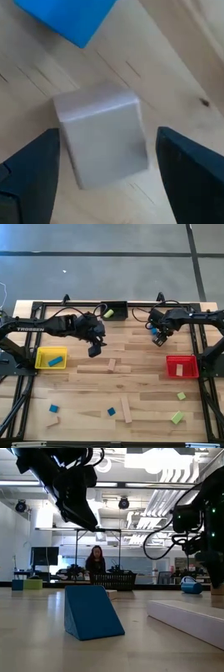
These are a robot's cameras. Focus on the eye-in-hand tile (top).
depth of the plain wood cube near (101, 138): 9.9 centimeters
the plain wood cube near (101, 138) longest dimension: 4.0 centimeters
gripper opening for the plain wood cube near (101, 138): 2.8 centimeters
